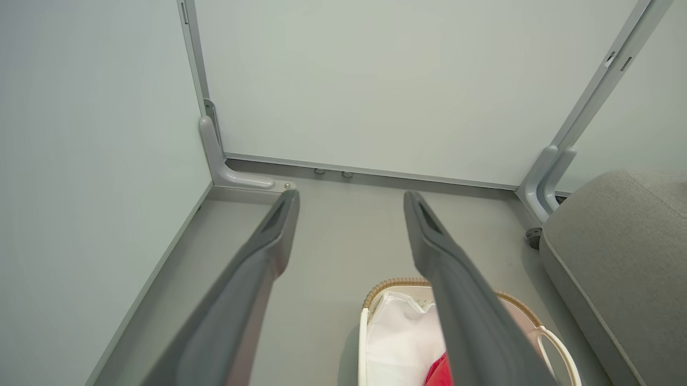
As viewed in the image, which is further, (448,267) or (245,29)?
(245,29)

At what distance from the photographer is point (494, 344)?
0.057 meters

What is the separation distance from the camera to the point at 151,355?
46.1cm

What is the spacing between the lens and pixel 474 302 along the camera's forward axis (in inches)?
2.61

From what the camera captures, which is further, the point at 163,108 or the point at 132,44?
the point at 163,108

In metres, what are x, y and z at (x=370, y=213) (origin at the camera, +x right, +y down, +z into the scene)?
(0.081, 0.031, 0.820)

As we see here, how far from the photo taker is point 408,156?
0.816m

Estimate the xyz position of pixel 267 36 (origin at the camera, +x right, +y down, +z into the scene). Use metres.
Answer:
(-0.185, -0.401, 0.612)

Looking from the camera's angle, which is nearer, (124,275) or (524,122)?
(124,275)

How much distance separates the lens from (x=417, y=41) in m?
0.611

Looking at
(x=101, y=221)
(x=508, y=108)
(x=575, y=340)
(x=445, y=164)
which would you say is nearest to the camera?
(x=101, y=221)

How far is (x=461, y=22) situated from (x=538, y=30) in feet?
0.612

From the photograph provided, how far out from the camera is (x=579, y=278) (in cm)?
53.7

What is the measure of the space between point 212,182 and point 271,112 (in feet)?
0.830

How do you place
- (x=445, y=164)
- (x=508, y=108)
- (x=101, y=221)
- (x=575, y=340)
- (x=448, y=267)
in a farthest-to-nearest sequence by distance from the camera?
1. (x=445, y=164)
2. (x=508, y=108)
3. (x=575, y=340)
4. (x=101, y=221)
5. (x=448, y=267)

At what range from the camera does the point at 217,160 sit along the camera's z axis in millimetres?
682

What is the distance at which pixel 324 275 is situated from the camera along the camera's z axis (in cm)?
63.8

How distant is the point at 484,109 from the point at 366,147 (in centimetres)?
34.3

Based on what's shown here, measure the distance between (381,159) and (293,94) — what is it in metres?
0.323

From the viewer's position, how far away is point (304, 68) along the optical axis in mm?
656

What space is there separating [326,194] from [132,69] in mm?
576

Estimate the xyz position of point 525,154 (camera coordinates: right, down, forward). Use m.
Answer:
(0.563, -0.155, 0.801)
